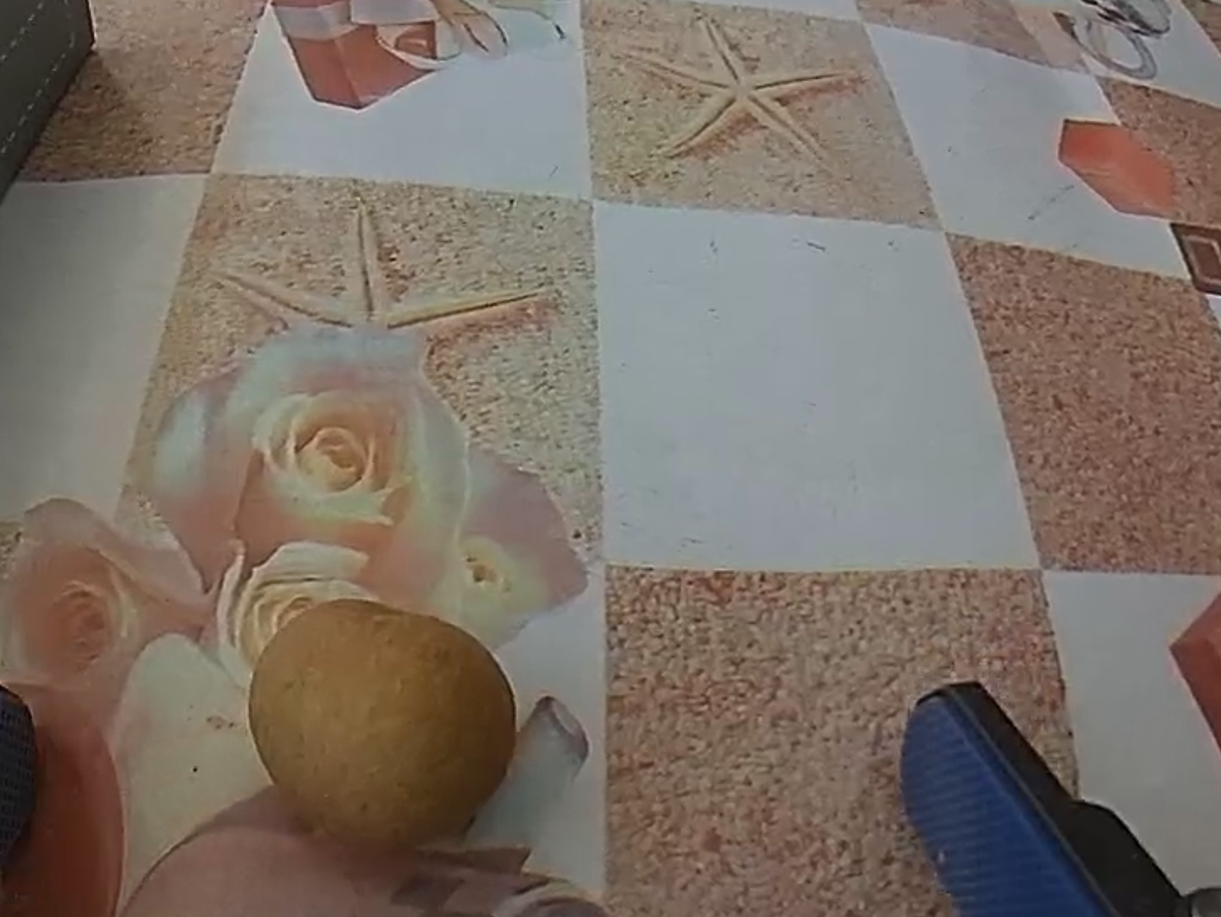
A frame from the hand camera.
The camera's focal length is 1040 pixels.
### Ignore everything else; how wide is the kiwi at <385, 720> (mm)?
27 mm

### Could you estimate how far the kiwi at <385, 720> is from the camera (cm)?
9.5 cm

